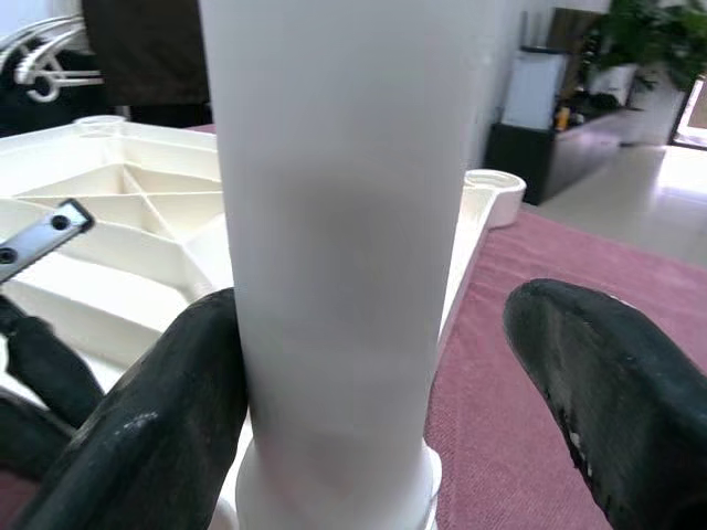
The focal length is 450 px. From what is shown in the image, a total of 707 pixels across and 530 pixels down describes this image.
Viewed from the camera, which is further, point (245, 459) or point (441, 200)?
point (245, 459)

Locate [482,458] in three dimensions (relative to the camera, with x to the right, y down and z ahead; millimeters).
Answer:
(55, 88, 193)

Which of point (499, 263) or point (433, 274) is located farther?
point (499, 263)

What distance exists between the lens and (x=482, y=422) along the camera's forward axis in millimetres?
211

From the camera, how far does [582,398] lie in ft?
0.240

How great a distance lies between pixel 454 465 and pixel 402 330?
0.147 meters

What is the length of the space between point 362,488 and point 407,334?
31mm

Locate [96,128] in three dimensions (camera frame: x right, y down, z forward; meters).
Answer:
(-0.262, -0.128, 0.450)

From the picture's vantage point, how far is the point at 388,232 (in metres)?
0.060

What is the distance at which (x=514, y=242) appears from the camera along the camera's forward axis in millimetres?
400

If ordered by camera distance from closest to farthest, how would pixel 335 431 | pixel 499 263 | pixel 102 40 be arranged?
pixel 335 431, pixel 499 263, pixel 102 40

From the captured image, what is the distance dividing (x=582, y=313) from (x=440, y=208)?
3.1 cm

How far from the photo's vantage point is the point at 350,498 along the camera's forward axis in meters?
0.080

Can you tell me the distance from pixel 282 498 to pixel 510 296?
0.062 m

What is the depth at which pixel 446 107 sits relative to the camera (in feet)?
0.189

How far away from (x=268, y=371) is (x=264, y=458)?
0.022 m

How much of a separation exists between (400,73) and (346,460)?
0.201 feet

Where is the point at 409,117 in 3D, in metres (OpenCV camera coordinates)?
(0.007, -0.017, 0.056)

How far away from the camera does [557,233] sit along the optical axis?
425mm

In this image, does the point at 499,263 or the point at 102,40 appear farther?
the point at 102,40

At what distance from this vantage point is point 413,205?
60mm

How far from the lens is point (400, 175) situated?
0.058 m

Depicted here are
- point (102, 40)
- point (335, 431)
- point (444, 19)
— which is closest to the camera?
point (444, 19)
